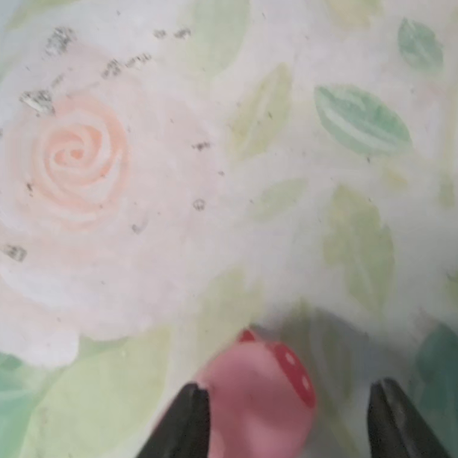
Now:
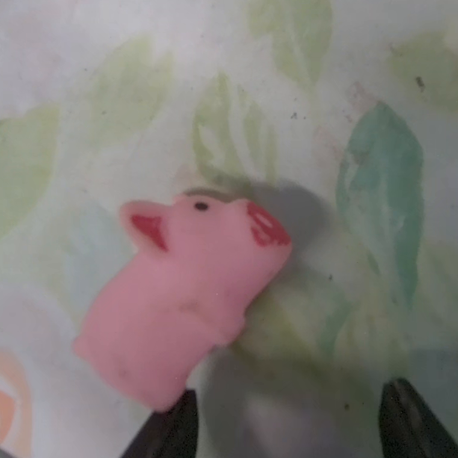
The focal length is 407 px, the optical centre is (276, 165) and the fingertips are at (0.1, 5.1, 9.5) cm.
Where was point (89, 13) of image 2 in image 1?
[196, 247]
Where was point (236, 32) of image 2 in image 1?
[314, 262]
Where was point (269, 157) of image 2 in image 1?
[346, 374]
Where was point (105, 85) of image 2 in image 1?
[208, 308]
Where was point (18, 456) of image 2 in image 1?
out of view
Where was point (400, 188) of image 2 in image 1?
out of view
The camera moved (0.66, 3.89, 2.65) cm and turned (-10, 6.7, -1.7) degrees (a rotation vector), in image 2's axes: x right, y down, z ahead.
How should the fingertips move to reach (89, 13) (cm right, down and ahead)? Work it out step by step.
Same point in image 1: (196, 247)
Lens distortion: small, but non-square pixels can throw off triangulation
Depth by eye ≈ 10.9 cm
Right of the camera ≈ -5.0 cm
Down from the camera ≈ -3.8 cm
From the fingertips = (right, down, depth) - fingertips = (-5.0, -3.8, 10.9) - (0.1, 5.1, 9.5) = (-5.1, -8.9, 1.4) cm
If I closed now, would that point be between the fingertips? no
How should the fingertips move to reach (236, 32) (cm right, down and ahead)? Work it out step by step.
Same point in image 1: (314, 262)
Lens distortion: small, but non-square pixels can throw off triangulation
Depth by eye ≈ 10.8 cm
Right of the camera ≈ -1.1 cm
Down from the camera ≈ -3.3 cm
From the fingertips = (right, down, depth) - fingertips = (-1.1, -3.3, 10.8) - (0.1, 5.1, 9.5) = (-1.2, -8.4, 1.3) cm
If I closed now, would that point be between the fingertips? no
